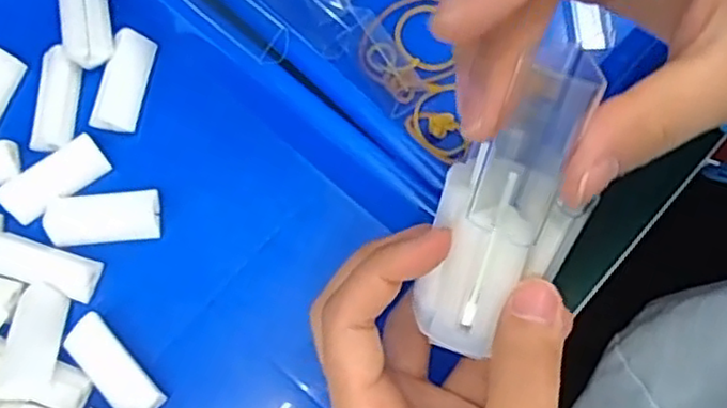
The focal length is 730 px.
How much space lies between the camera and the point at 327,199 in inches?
12.80

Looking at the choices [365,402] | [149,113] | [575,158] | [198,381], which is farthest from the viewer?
[149,113]

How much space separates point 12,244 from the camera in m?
0.302

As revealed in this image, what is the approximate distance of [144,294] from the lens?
0.315 metres

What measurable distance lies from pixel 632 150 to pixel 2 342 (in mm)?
257

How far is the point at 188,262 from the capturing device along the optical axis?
31.8cm

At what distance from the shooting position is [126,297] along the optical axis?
31.4 centimetres

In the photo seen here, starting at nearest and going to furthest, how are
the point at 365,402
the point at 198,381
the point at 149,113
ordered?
the point at 365,402 → the point at 198,381 → the point at 149,113

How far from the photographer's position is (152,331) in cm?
31.1

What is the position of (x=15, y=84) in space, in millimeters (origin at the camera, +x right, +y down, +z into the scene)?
(-160, -55, 335)

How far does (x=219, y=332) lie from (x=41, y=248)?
0.082 meters

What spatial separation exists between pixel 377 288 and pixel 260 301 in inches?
4.33

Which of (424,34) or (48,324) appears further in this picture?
(424,34)

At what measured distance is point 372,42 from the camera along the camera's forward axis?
343mm

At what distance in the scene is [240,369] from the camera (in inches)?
12.18

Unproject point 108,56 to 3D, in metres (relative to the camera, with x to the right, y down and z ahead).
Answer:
(-0.116, -0.068, 0.333)

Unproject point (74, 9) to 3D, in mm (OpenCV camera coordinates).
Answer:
(-132, -89, 333)

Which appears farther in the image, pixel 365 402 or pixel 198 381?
pixel 198 381

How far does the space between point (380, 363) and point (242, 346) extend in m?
0.107

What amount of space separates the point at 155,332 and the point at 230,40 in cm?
13.1

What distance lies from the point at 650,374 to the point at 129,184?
26.7 cm

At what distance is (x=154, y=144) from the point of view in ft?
1.097

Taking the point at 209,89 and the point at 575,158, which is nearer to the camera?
the point at 575,158
